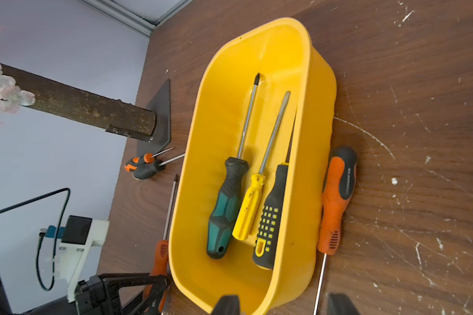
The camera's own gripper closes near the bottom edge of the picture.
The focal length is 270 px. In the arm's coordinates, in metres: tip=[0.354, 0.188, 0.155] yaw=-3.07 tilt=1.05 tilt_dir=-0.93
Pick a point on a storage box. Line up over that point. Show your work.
Storage box: at (322, 88)
Spot straight below the gripper: (411, 290)
Gap right in the picture: about -0.035 m
Gap up in the picture: about 0.151 m
Picture right, in the arm's axes = (cos(yaw), sin(yaw)) = (cos(-3.07), sin(-3.07)) = (-0.997, -0.072)
Picture up, in the arm's axes = (-sin(yaw), cos(yaw)) = (0.072, -0.997)
Move = gap right * picture right + gap up * picture up = -0.035 * (-0.997, -0.072) + 0.151 * (0.072, -0.997) = (0.046, -0.148) m
Goal = tip + move = (0.354, 0.188) + (0.046, -0.148) = (0.400, 0.040) m
Length of the move = sqrt(0.046^2 + (-0.148)^2) = 0.155 m
Lined up before moving (within 0.02 m)? 0.155 >= 0.02, so no
